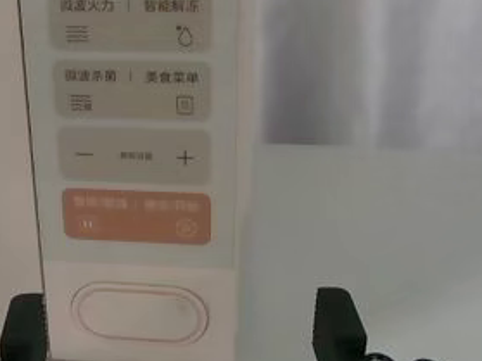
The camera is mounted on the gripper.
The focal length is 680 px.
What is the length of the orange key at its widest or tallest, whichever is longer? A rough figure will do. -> 58 millimeters
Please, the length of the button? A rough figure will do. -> 56 millimeters
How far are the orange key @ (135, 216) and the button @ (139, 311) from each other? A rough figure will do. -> 46 millimeters
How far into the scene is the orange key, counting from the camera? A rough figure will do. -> 267 millimeters
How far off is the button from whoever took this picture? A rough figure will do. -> 283 millimeters
